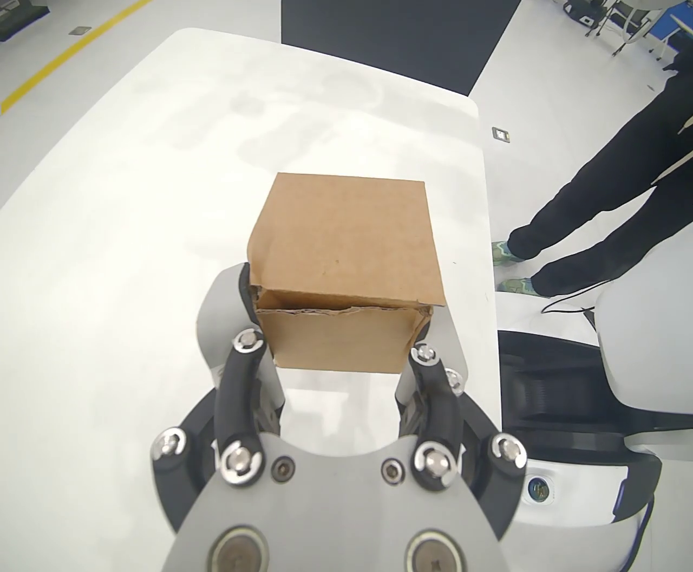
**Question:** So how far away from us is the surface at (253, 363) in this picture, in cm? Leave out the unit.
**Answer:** 8.6

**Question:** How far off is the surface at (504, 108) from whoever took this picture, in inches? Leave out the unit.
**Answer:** 71.7

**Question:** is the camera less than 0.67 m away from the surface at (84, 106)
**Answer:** No

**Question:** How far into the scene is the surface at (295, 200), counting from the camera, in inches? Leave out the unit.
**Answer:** 5.0

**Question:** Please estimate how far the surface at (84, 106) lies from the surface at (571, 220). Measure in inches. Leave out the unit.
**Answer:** 89.9

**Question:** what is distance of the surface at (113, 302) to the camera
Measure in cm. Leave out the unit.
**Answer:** 24.8

